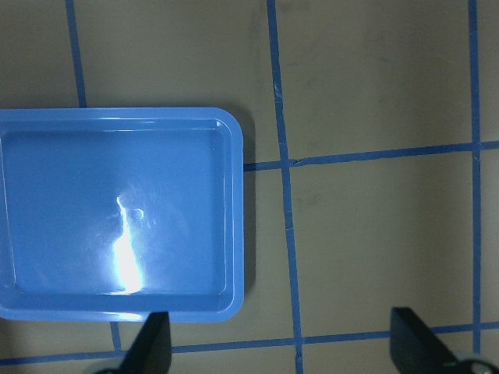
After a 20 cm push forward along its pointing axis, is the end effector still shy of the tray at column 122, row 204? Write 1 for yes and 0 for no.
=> 1
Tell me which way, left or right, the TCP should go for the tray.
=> Left.
